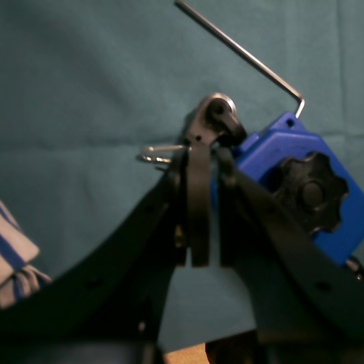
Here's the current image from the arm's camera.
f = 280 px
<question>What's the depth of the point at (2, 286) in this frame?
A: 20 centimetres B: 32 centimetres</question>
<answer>A</answer>
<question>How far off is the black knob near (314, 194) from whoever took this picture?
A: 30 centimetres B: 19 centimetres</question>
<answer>B</answer>
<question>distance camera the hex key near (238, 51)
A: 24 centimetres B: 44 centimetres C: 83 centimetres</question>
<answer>A</answer>
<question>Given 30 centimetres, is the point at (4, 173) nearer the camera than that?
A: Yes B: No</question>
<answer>A</answer>
